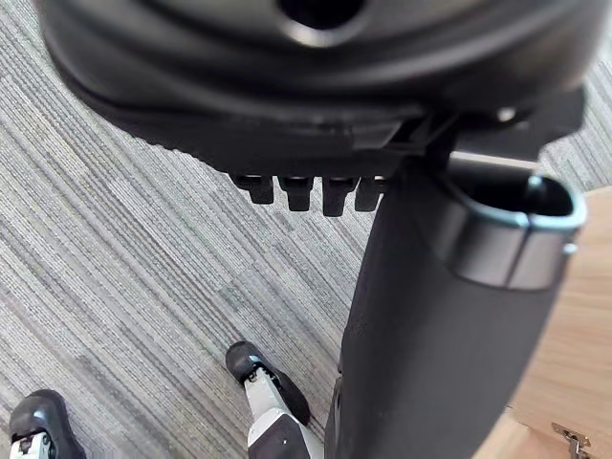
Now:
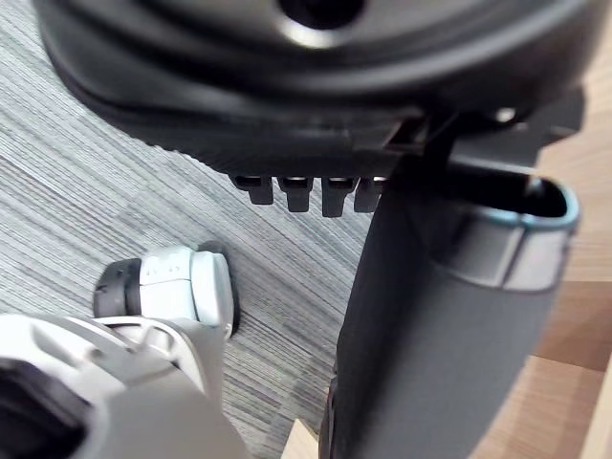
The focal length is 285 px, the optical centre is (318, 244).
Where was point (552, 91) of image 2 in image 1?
on the gripper
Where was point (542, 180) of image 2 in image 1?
on the gripper
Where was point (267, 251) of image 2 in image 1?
hidden
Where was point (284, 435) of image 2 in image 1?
out of view
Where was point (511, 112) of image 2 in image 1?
on the gripper
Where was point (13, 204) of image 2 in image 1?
[134, 265]
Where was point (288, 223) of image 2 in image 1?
hidden
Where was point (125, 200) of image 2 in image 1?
[230, 276]
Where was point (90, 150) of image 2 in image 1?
[212, 224]
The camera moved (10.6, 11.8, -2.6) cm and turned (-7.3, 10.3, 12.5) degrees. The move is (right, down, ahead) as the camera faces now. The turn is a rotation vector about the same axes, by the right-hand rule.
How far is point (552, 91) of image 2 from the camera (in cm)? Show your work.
Match in image 1: it moves with the camera, so can't triangulate
Depth ≈ 4.3 cm
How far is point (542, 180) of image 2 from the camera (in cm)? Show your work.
Match in image 1: it moves with the camera, so can't triangulate
Depth ≈ 4.9 cm
